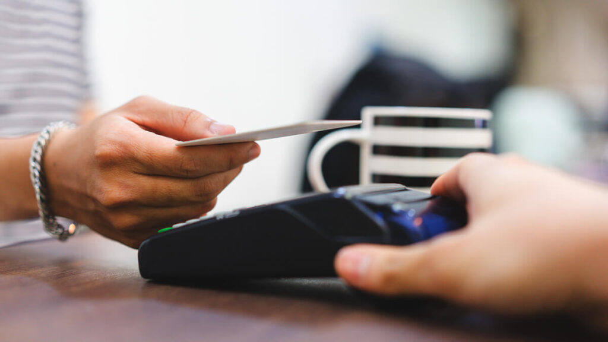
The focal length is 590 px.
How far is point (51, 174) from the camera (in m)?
0.352
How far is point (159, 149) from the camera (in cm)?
30.4
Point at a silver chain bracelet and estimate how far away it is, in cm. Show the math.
Pixel: (42, 181)
Edges: (44, 127), (53, 237)
Size in the image = √((53 − 44)² + (237 − 127)²) = 110 px
Real size ≈ 6.7 cm
Distance = focal length × real size / size in the image = 590 × 6.7 / 110 = 35.9 cm
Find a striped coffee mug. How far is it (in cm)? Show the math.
Pixel: (407, 143)
Edges: (307, 163), (489, 130)
Size in the image = √((489 − 307)² + (163 − 130)²) = 185 px
Real size ≈ 12.8 cm
Distance = focal length × real size / size in the image = 590 × 12.8 / 185 = 40.8 cm
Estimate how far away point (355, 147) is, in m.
0.439
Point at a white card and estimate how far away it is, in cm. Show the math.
Pixel: (274, 132)
Edges: (177, 145), (359, 120)
Size in the image = √((359 − 177)² + (145 − 120)²) = 184 px
Real size ≈ 7.6 cm
Distance = focal length × real size / size in the image = 590 × 7.6 / 184 = 24.4 cm
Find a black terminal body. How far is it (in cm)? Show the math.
Pixel: (297, 233)
Edges: (141, 260), (462, 206)
Size in the image = √((462 − 141)² + (260 − 206)²) = 326 px
Real size ≈ 12.8 cm
Distance = focal length × real size / size in the image = 590 × 12.8 / 326 = 23.2 cm
